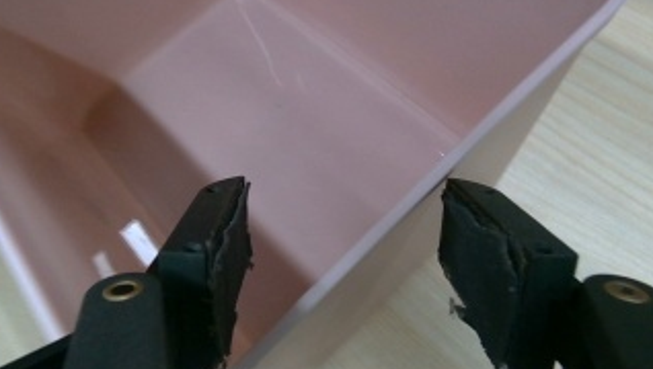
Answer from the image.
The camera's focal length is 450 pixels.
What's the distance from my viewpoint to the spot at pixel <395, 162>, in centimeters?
about 22.8 cm
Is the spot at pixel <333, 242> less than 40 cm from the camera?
yes
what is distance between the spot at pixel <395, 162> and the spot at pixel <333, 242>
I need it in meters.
about 0.051 m
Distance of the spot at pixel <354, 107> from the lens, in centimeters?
about 24.3 cm
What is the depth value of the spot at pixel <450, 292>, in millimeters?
about 202 mm
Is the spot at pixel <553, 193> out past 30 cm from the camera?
no
